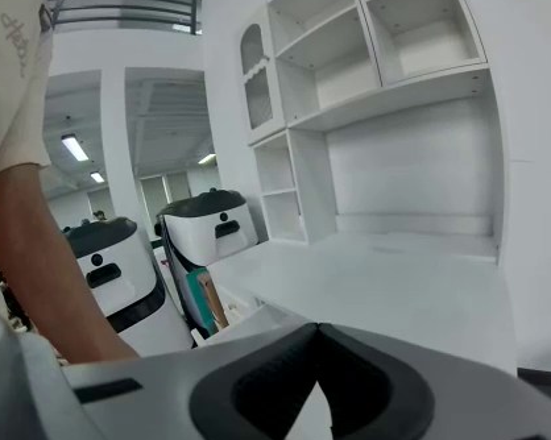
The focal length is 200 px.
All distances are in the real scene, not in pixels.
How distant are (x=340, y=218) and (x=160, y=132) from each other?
4138 millimetres

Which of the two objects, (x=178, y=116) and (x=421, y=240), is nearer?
(x=421, y=240)

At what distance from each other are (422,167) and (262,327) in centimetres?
79.1

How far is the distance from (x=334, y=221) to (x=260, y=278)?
50.4cm

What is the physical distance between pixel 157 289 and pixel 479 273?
1.380m

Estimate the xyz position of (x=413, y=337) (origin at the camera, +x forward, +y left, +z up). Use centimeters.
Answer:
(25.9, -22.9, -20.9)

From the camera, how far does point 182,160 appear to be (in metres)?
5.993

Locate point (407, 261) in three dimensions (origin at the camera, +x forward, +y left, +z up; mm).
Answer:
(498, -388, -124)

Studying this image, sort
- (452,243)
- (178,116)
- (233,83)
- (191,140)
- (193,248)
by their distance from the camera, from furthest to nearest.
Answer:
(191,140), (178,116), (233,83), (193,248), (452,243)

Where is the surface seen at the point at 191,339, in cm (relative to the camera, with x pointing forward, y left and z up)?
(116.4, 56.5, -74.5)

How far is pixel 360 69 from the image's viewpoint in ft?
2.269

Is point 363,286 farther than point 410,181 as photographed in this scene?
No

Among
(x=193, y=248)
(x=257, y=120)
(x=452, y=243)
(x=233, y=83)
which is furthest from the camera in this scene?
(x=233, y=83)

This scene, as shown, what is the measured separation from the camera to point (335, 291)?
0.473m

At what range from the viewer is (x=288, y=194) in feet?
3.778

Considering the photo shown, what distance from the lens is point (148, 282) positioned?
3.234 ft

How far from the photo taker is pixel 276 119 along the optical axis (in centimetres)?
81.3

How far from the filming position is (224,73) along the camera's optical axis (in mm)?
1551

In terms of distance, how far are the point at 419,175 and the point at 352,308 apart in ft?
1.901

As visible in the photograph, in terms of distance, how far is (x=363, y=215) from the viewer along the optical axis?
0.852 meters

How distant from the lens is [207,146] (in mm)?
5452

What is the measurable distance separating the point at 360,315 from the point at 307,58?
1.012 m

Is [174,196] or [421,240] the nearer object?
[421,240]
